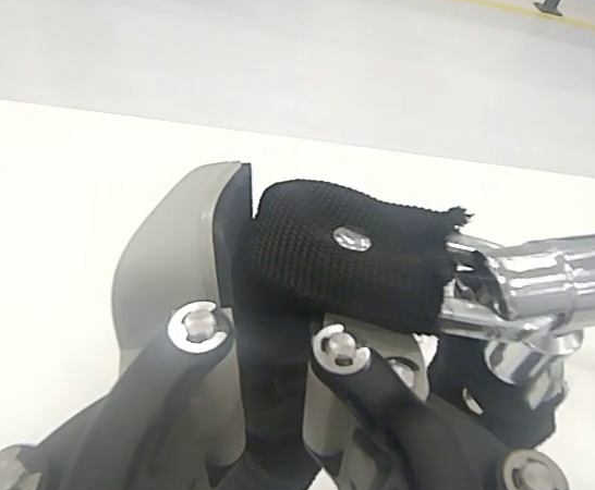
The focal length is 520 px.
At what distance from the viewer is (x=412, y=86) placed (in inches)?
86.33

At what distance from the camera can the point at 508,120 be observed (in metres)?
2.172

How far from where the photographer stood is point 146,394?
0.082m

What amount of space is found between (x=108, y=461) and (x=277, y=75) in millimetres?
2073

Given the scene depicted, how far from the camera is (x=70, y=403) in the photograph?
0.360 m

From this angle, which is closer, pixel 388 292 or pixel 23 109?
pixel 388 292

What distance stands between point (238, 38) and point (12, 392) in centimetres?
205.2

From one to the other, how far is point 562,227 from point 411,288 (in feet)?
2.007

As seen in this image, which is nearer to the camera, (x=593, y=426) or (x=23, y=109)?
(x=593, y=426)

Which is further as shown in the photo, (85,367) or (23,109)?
(23,109)

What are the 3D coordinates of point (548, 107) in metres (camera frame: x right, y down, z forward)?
(1.130, -0.619, 2.344)

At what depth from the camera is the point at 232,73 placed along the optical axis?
6.442 feet

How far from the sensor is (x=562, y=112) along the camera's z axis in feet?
7.645

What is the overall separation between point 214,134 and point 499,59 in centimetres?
238.9

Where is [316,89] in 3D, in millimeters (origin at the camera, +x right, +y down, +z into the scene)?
(75, -606, 2017)

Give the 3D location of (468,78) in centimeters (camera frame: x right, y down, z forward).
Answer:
(77.4, -75.3, 235.4)

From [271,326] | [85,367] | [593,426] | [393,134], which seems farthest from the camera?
[393,134]

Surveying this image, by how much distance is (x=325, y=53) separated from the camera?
222.7cm

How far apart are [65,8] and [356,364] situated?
7.818 feet

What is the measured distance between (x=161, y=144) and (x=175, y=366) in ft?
1.695

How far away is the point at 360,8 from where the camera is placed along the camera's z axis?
8.656 ft

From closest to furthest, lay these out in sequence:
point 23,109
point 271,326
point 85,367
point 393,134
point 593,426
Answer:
point 271,326 < point 85,367 < point 593,426 < point 23,109 < point 393,134

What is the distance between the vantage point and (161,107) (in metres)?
1.722
